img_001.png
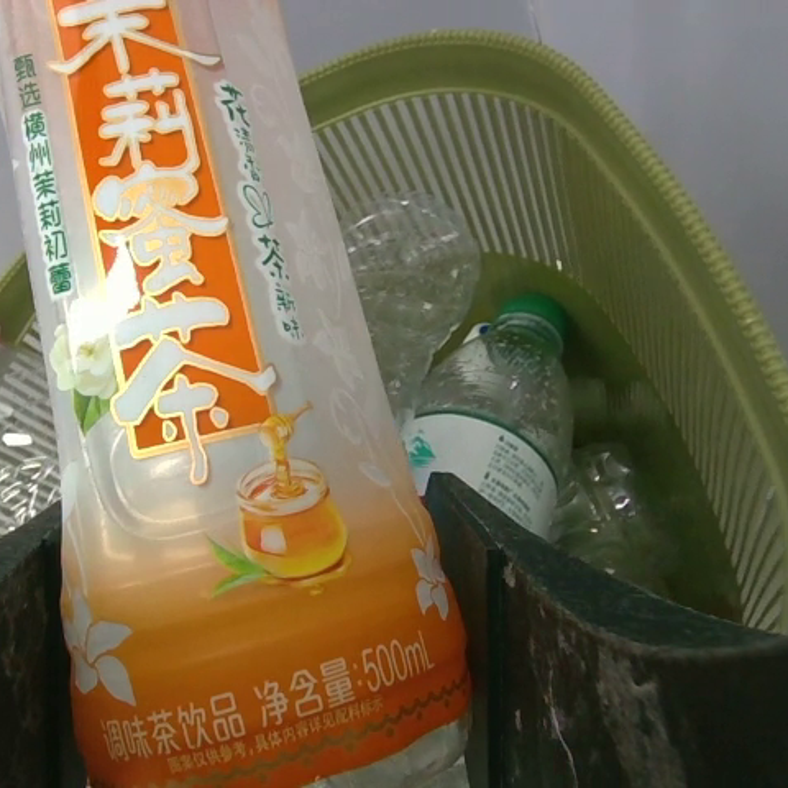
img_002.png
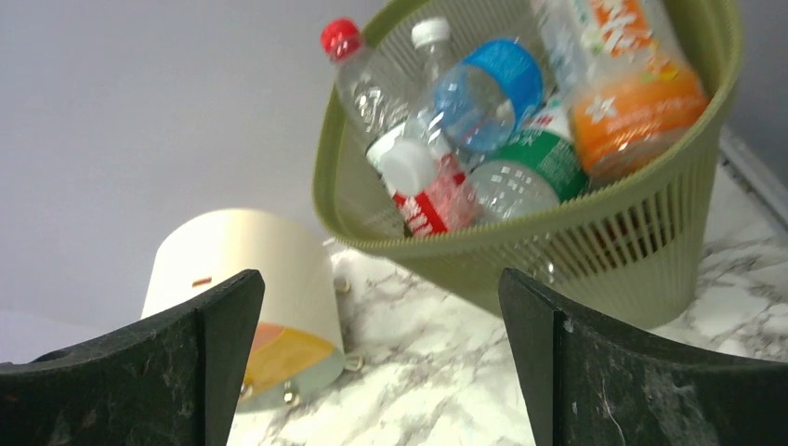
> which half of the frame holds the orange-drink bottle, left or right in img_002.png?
right
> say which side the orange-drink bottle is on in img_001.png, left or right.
left
